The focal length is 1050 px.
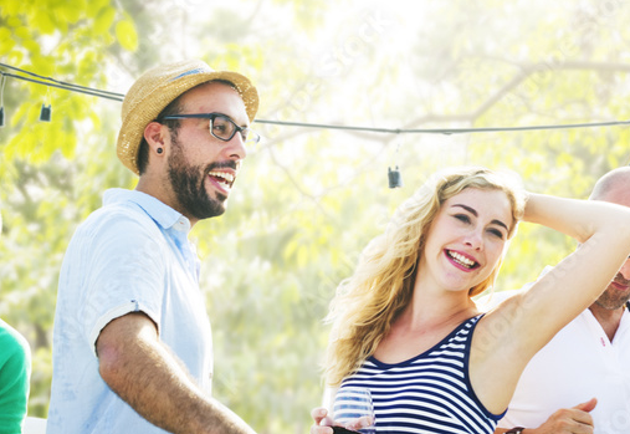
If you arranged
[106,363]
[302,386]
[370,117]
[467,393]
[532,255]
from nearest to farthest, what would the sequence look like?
[106,363] < [467,393] < [532,255] < [370,117] < [302,386]

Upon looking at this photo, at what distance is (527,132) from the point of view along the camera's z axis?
10.6 meters

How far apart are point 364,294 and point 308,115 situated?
8.50 meters

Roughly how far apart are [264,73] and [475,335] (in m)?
8.54

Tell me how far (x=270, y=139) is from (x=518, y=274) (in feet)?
8.82

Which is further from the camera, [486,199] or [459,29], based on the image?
[459,29]

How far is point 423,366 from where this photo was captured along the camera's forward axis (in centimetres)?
218

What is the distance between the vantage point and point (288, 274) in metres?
12.4

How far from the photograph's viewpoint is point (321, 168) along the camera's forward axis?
1088 cm

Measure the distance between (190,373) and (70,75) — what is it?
5.99 metres

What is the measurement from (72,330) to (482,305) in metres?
1.01

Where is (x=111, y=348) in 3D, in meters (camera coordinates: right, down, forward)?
(-0.34, 0.22, 1.70)

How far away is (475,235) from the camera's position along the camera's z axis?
7.69ft

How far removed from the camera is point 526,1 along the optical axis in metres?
12.6

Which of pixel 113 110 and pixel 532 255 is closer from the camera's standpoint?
pixel 532 255

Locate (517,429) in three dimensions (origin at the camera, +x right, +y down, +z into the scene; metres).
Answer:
(0.46, 0.48, 2.41)

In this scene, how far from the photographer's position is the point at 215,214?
2.17 m

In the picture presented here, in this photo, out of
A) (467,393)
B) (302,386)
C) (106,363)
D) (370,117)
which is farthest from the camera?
(302,386)

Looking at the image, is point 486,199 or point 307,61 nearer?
point 486,199

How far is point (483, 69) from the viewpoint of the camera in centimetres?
1176

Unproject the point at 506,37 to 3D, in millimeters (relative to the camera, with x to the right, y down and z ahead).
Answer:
(2312, -2162, 13206)

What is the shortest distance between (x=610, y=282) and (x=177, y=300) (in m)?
1.04

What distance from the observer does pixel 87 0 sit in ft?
23.8
